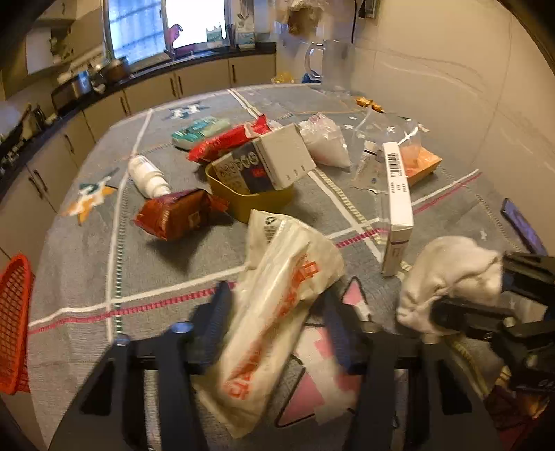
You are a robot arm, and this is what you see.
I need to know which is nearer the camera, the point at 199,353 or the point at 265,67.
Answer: the point at 199,353
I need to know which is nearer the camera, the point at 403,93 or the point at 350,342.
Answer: the point at 350,342
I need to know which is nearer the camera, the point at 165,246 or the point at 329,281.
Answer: the point at 329,281
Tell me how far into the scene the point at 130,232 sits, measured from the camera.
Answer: 6.3 in
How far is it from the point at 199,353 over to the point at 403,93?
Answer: 29.0 in
